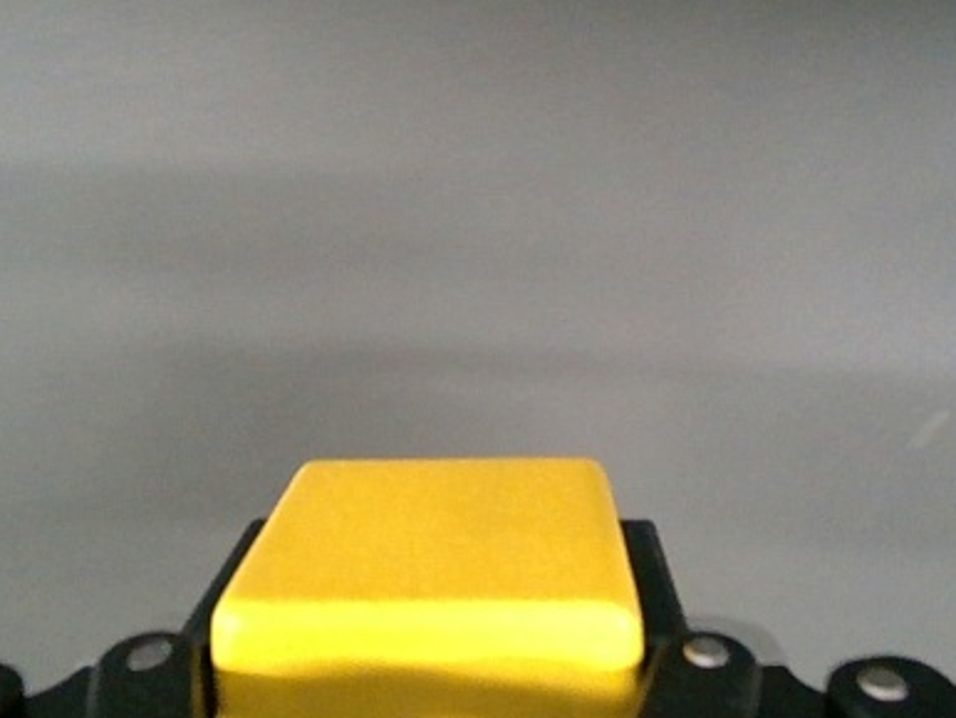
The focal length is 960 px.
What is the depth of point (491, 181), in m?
0.275
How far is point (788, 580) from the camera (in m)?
0.292
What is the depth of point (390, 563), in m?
0.116
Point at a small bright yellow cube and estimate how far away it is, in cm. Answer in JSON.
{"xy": [429, 617], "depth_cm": 10.6}
